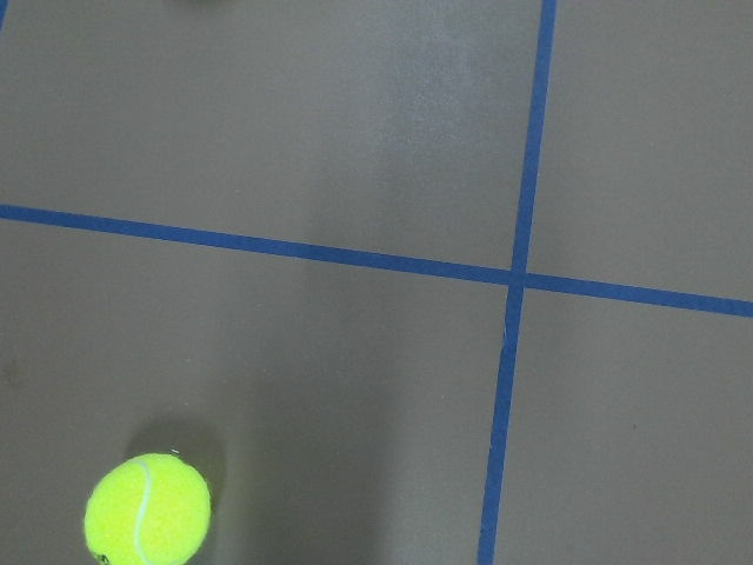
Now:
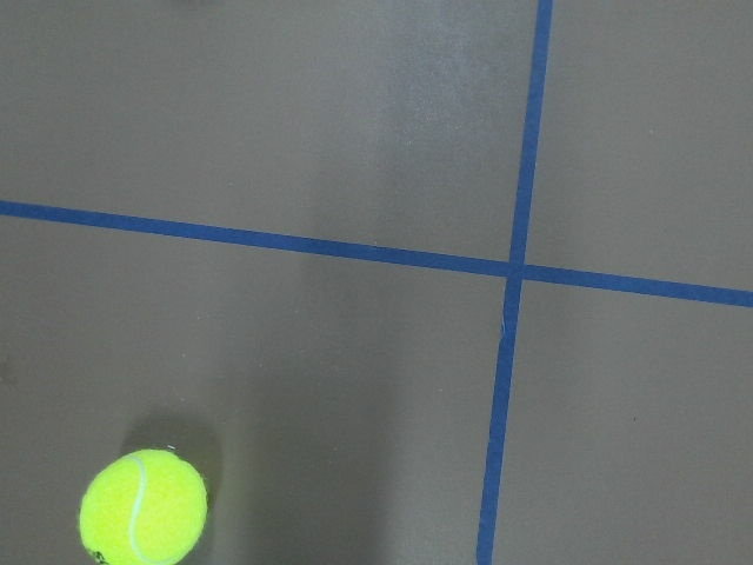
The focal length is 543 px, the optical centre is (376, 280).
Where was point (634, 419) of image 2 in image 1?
[633, 427]
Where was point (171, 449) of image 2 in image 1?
[175, 453]
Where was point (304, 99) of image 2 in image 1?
[309, 108]
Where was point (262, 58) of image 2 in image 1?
[269, 67]
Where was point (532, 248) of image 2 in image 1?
[533, 257]
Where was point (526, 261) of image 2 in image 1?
[527, 270]
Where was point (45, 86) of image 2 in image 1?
[53, 92]
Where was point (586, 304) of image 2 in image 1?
[586, 312]
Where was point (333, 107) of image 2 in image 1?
[338, 116]
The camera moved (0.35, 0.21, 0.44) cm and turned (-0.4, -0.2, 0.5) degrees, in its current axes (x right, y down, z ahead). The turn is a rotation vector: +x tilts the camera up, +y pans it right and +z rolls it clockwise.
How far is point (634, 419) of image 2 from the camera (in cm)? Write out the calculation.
In image 1: (633, 427)
Lens distortion: small
Without the rotation = (633, 427) rotated by (0.4, 0.2, -0.5) degrees = (636, 421)
Parallax in x = 636 - 634 = 2 px, too small to triangulate
Depth ~ 34.2 cm
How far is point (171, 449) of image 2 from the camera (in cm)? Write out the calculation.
In image 1: (175, 453)
Lens distortion: small
Without the rotation = (175, 453) rotated by (0.4, 0.2, -0.5) degrees = (179, 450)
Parallax in x = 179 - 171 = 8 px, too small to triangulate
Depth ~ 35.7 cm
